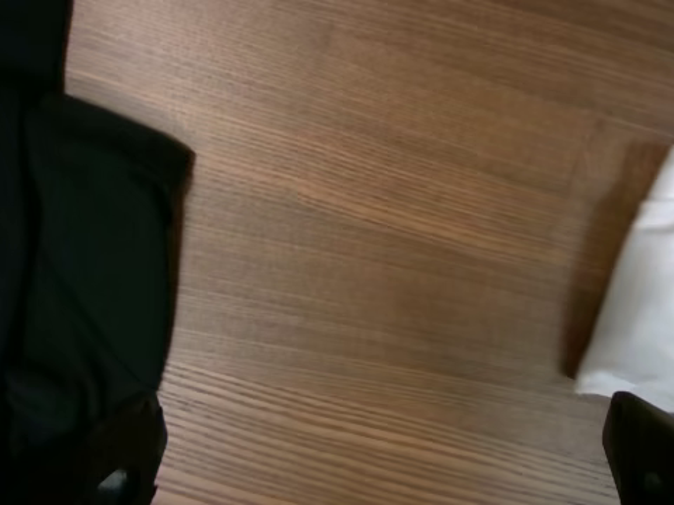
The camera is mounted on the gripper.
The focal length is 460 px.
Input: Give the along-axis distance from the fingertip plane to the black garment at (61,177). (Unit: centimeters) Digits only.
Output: 16.5
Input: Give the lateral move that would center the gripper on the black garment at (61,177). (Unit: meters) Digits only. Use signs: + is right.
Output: -0.176
